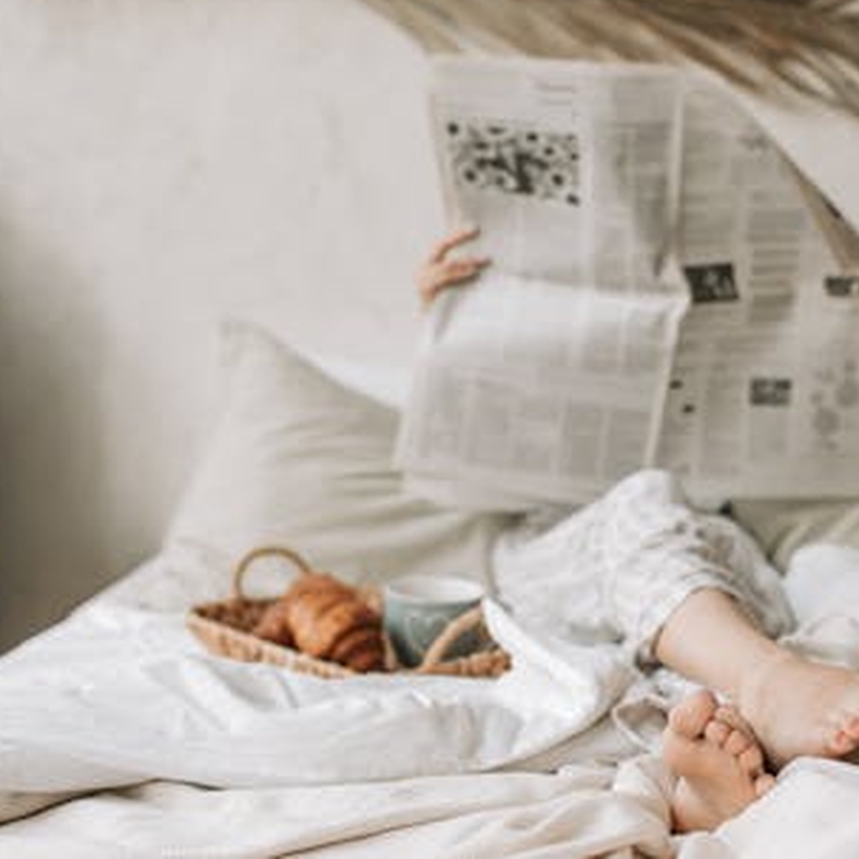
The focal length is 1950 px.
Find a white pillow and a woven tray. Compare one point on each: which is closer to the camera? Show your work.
White pillow: at (314, 476), depth ≈ 252.1 cm
Woven tray: at (254, 649), depth ≈ 201.9 cm
Comparison: 201.9 < 252.1
Closer to the camera: woven tray
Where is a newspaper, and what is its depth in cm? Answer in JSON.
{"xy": [632, 300], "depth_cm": 237.6}
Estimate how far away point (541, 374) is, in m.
2.386
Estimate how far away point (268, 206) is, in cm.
291.3
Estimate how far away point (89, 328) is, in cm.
292.8
